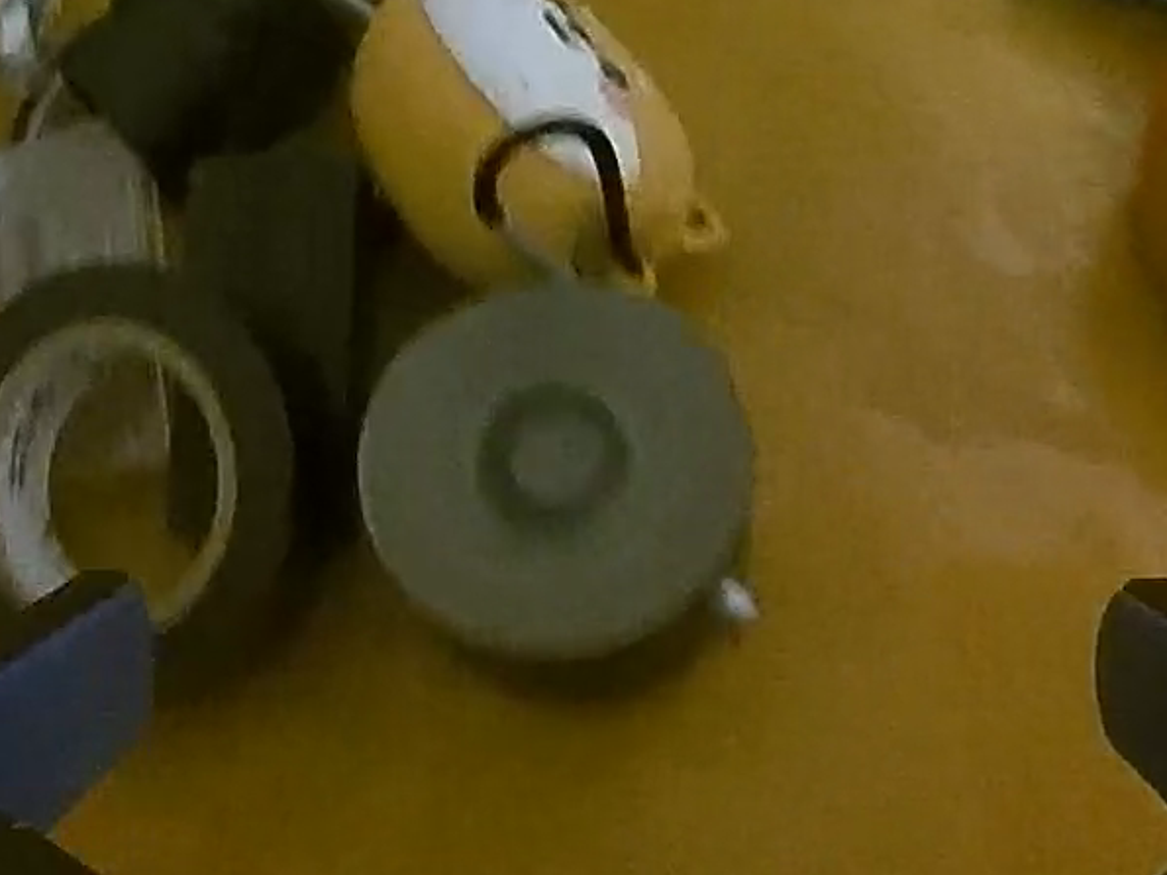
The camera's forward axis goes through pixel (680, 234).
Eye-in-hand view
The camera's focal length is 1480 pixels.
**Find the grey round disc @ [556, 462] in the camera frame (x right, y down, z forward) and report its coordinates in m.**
(-0.011, 0.033, 0.213)

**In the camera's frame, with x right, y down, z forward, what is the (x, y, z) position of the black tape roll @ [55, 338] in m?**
(-0.096, 0.017, 0.232)

